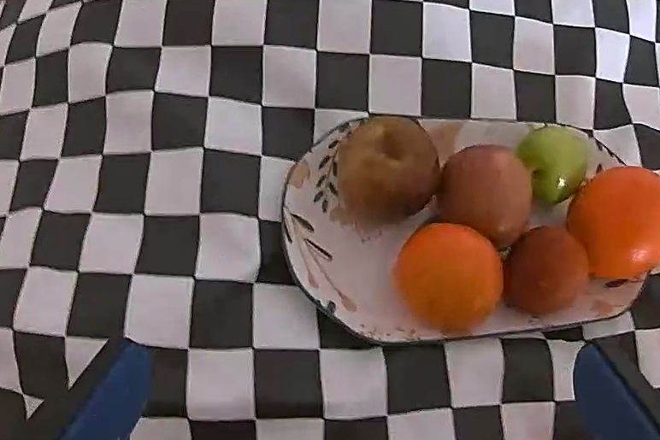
Relative to the camera, the orange at [448, 272] sits at a depth of 29 centimeters.
The width of the orange at [448, 272] is 6 centimeters.
As far as I can tell, the green apple at [552, 153] is 34 centimeters from the camera.
